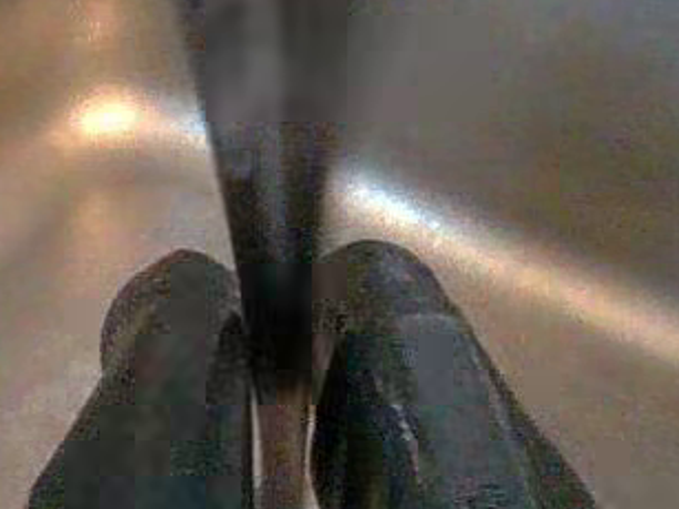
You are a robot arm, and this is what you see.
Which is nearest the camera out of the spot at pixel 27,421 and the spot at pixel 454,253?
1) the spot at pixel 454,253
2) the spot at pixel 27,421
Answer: 2) the spot at pixel 27,421
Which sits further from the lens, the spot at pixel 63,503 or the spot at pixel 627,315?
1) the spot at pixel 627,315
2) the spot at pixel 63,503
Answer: 1) the spot at pixel 627,315
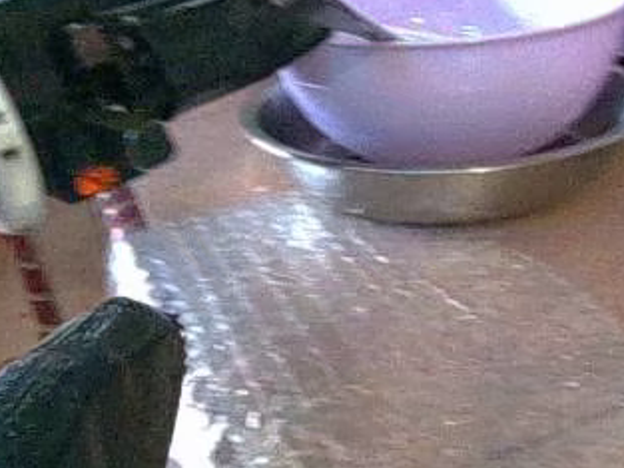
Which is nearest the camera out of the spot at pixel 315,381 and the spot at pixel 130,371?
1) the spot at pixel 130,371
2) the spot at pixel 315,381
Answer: 1) the spot at pixel 130,371
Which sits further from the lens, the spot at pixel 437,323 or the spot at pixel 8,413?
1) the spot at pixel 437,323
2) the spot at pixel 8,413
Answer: 1) the spot at pixel 437,323
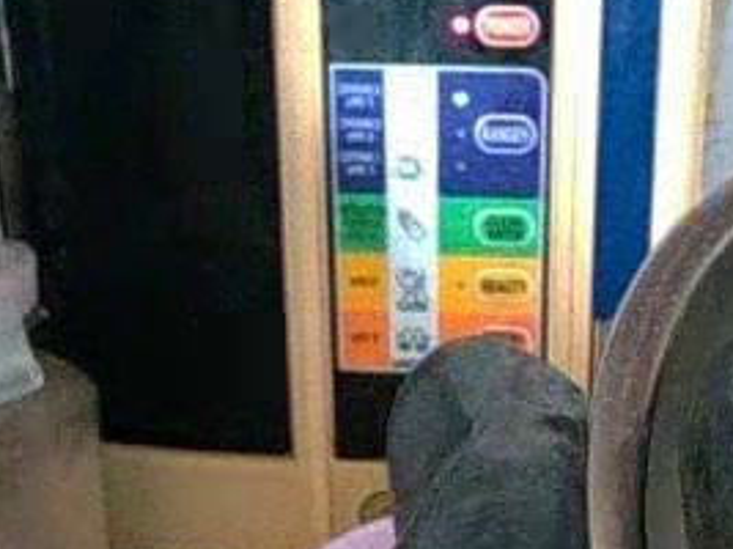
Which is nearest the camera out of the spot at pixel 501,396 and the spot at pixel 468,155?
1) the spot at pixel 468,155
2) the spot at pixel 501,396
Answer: 2) the spot at pixel 501,396
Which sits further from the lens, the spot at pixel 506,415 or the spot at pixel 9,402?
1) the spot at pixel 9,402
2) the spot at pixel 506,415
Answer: 1) the spot at pixel 9,402
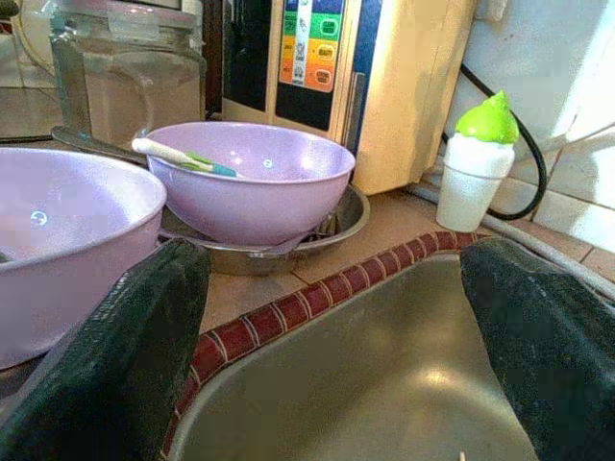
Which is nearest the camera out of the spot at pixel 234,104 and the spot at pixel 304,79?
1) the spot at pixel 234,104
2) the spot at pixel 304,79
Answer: 2) the spot at pixel 304,79
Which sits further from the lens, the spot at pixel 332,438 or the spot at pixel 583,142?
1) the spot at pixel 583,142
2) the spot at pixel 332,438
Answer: 1) the spot at pixel 583,142
